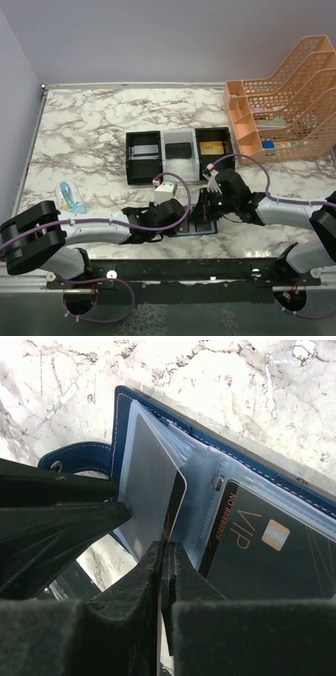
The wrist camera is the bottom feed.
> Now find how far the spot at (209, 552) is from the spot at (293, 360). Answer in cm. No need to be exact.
8 centimetres
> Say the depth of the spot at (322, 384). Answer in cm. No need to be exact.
10 centimetres
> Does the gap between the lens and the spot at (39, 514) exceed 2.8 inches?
Yep
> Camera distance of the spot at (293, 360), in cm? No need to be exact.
11 centimetres
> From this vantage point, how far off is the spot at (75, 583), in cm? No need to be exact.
30 centimetres
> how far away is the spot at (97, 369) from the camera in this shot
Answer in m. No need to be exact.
0.18 metres
